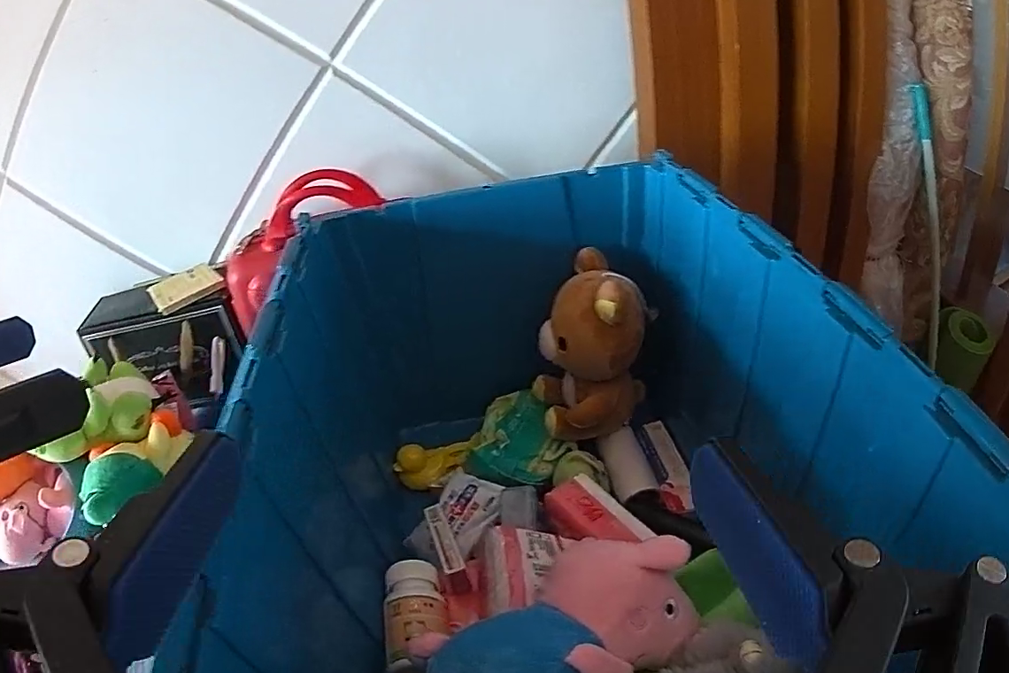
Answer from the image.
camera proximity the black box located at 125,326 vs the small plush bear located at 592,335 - The small plush bear
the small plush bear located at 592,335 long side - 205 mm
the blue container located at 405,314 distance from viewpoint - 625 mm
